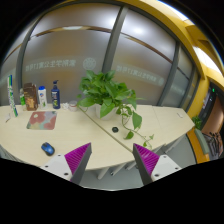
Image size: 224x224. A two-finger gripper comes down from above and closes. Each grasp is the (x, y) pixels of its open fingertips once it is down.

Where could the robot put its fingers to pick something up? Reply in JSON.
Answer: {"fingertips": [[126, 134], [132, 138]]}

